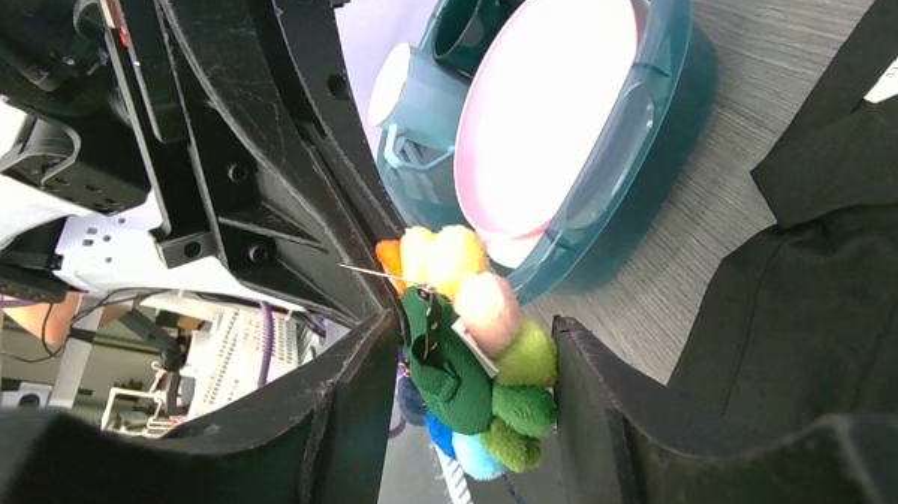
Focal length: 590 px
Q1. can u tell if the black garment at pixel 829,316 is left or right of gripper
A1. right

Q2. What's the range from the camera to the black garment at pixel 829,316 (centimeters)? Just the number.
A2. 25.9

